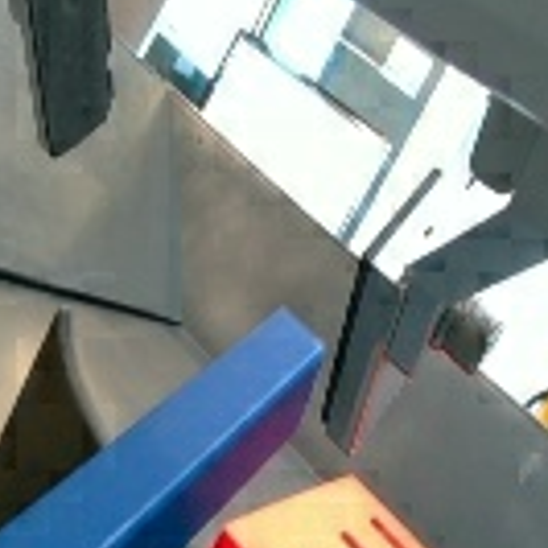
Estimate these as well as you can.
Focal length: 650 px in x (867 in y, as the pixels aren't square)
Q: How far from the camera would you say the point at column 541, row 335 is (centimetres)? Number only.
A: 209.5
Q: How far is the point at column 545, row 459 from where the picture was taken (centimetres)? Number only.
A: 57.3
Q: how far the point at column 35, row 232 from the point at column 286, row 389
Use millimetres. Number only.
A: 316
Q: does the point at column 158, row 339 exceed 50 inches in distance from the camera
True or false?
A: false
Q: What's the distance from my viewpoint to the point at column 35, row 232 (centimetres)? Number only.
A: 46.0
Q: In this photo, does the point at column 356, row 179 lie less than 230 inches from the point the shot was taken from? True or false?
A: true
